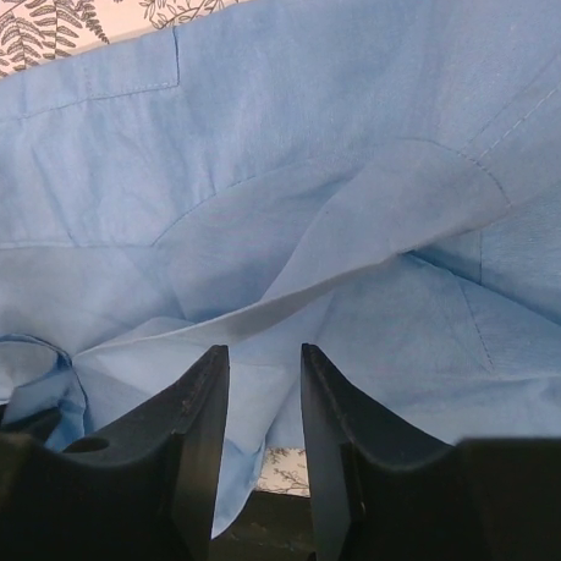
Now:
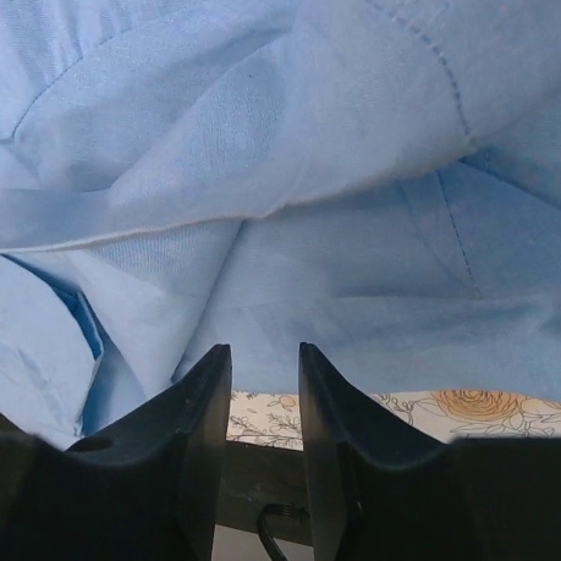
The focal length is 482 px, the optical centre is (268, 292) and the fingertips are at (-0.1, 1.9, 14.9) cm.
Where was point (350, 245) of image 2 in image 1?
[402, 336]
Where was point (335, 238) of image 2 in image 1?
[391, 333]
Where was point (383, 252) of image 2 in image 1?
[427, 343]
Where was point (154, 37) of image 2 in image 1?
[271, 181]
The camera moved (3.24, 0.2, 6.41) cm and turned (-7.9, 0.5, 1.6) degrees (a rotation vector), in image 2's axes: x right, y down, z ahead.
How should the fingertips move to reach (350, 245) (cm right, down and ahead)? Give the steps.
Match in image 1: (402, 336)
Lens distortion: small
With the camera's turn undone = (402, 336) rotated by (7.9, -0.5, -1.6) degrees = (397, 266)
Parallax in x = 397 - 350 = 47 px
Pixels from centre = 397 - 268 = 129 px
Depth = (focal length * move right - pixels from centre * move ahead) / parallax = (482 * 3.24 - 129 * 6.41) / 47 = (1561.68 - 826.89) / 47 = 734.79 / 47 = 15.6 cm
Right of the camera = (x - centre x) * depth / focal length = (350 - 268) * 15.6 / 482 = 2.7 cm
Down from the camera = (y - centre y) * depth / focal length = (245 - 292) * 15.6 / 482 = -1.5 cm
From the fingertips = (right, down, depth) - fingertips = (2.7, -1.5, 15.6) - (-0.1, 1.9, 14.9) = (2.8, -3.4, 0.7) cm
Between the fingers? no
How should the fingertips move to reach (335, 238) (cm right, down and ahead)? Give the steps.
Match in image 1: (391, 333)
Lens distortion: small
With the camera's turn undone = (391, 333) rotated by (7.9, -0.5, -1.6) degrees = (386, 263)
Parallax in x = 386 - 335 = 51 px
Pixels from centre = 386 - 268 = 118 px
Depth = (focal length * move right - pixels from centre * move ahead) / parallax = (482 * 3.24 - 118 * 6.41) / 51 = (1561.68 - 756.38) / 51 = 805.3 / 51 = 15.8 cm
Right of the camera = (x - centre x) * depth / focal length = (335 - 268) * 15.8 / 482 = 2.2 cm
Down from the camera = (y - centre y) * depth / focal length = (238 - 292) * 15.8 / 482 = -1.8 cm
From the fingertips = (right, down, depth) - fingertips = (2.2, -1.8, 15.8) - (-0.1, 1.9, 14.9) = (2.3, -3.7, 0.9) cm
Between the fingers? no
